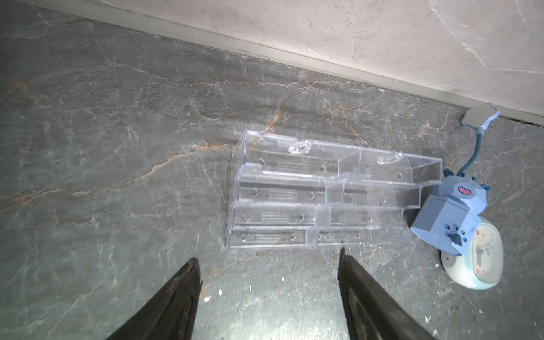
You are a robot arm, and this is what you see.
(1) Is pixel (351, 289) nearer to the camera than pixel (214, 318), or the other way round? Reply in plain English.
Solution: Of pixel (214, 318) and pixel (351, 289), the shallower in depth is pixel (351, 289).
(2) Which is farther away in this picture, pixel (451, 91) or pixel (172, 34)? Reply in plain English.
Solution: Out of pixel (451, 91) and pixel (172, 34), the one further from the camera is pixel (451, 91).
(3) does pixel (298, 246) sit closer to the lens than pixel (464, 267) does
Solution: yes
(4) Does pixel (322, 84) lie beyond 0.13 m of the camera?
Solution: yes
